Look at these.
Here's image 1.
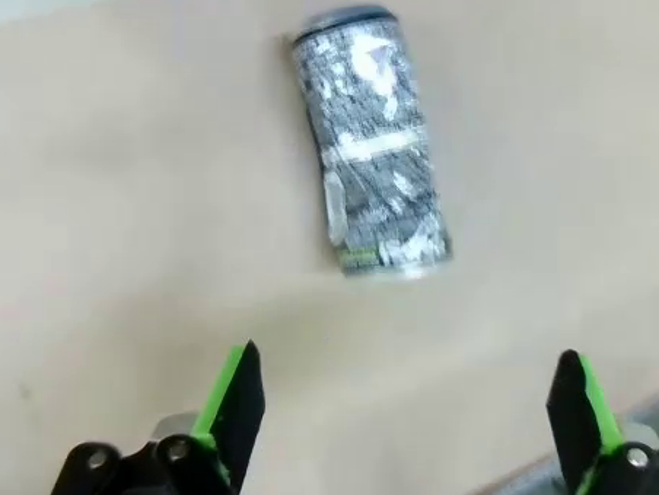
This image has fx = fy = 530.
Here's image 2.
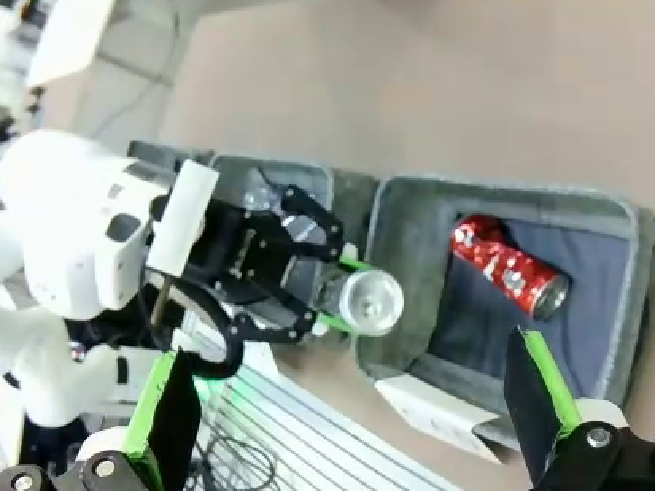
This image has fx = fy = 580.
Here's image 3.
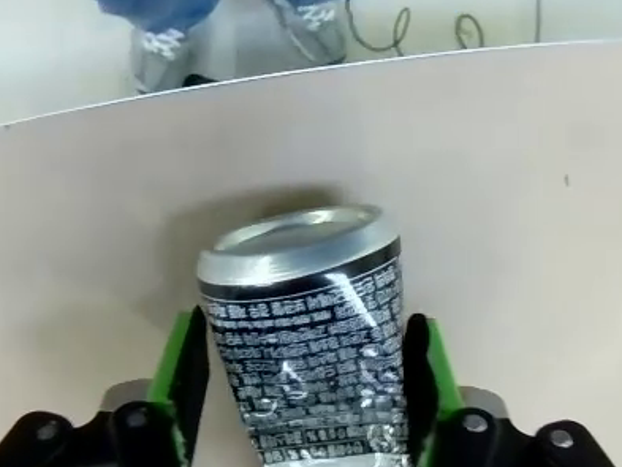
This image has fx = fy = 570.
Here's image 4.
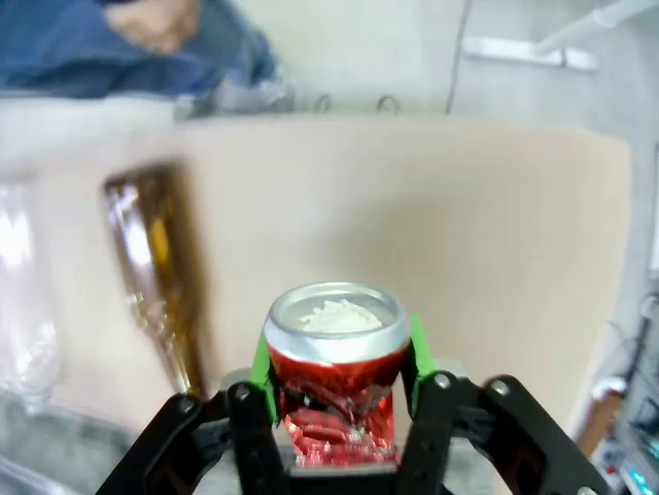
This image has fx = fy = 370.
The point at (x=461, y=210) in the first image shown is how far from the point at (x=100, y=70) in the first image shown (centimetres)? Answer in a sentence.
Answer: The estimated distance from the point at (x=461, y=210) in the first image shown to the point at (x=100, y=70) in the first image shown is 19.4 centimetres.
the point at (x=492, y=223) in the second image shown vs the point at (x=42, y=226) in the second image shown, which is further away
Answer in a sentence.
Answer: Between the point at (x=492, y=223) in the second image shown and the point at (x=42, y=226) in the second image shown, the object deeper in the scene is the point at (x=492, y=223) in the second image shown.
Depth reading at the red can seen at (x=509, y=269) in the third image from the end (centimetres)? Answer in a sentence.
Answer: The red can seen at (x=509, y=269) in the third image from the end lies at roughly 54.1 centimetres from the camera.
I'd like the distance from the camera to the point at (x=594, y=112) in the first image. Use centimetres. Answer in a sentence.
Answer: From where the picture was taken, the point at (x=594, y=112) in the first image is about 29.3 centimetres away.
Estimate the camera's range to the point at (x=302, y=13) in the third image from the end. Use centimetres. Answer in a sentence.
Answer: The point at (x=302, y=13) in the third image from the end is at a depth of 96.3 centimetres.
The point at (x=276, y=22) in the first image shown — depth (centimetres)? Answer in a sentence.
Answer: The photo places the point at (x=276, y=22) in the first image shown at a depth of 24.2 centimetres.
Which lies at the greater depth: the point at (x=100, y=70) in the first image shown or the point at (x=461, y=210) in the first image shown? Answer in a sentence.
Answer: Seen from the camera, of the point at (x=100, y=70) in the first image shown and the point at (x=461, y=210) in the first image shown the further one is the point at (x=461, y=210) in the first image shown.
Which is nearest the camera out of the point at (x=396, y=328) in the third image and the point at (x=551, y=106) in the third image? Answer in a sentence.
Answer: Between the point at (x=396, y=328) in the third image and the point at (x=551, y=106) in the third image, the one more in the foreground is the point at (x=396, y=328) in the third image.
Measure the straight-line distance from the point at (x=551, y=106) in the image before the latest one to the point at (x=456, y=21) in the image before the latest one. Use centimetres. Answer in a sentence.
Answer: distance from the point at (x=551, y=106) in the image before the latest one to the point at (x=456, y=21) in the image before the latest one is roughly 99.0 centimetres
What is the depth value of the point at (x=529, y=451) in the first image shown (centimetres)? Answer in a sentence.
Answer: The point at (x=529, y=451) in the first image shown lies at roughly 28.9 centimetres from the camera.
